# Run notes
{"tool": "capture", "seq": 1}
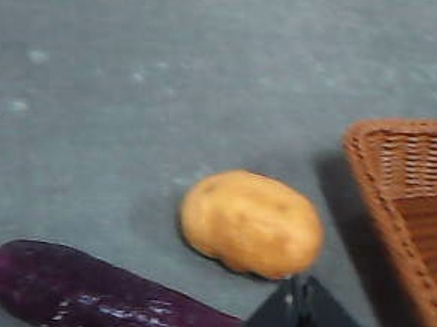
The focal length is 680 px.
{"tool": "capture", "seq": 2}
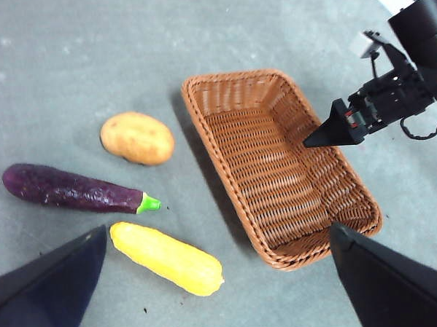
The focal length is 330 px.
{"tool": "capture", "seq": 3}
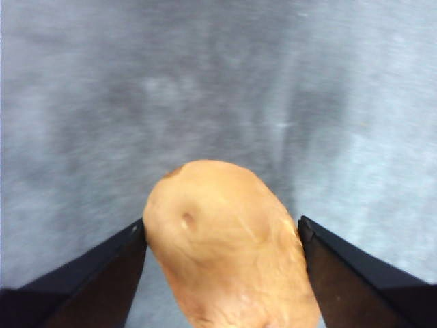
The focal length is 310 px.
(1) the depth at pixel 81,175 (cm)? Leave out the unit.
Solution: 14.7
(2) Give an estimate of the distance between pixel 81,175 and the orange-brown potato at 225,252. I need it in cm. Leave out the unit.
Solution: 8.4
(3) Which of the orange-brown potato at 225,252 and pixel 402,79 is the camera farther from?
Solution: pixel 402,79
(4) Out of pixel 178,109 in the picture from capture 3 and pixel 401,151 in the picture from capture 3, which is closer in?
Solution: pixel 178,109 in the picture from capture 3
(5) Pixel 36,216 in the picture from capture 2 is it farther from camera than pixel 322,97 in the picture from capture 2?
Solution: no
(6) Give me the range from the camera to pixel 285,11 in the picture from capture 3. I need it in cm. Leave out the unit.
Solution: 16.2
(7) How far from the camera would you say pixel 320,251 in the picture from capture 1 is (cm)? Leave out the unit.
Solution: 46.9
